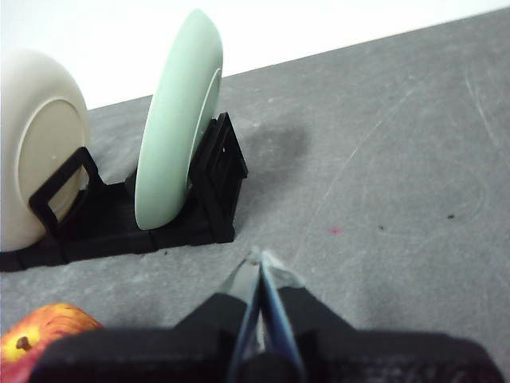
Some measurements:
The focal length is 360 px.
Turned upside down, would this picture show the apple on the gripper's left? no
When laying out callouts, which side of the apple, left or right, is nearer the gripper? right
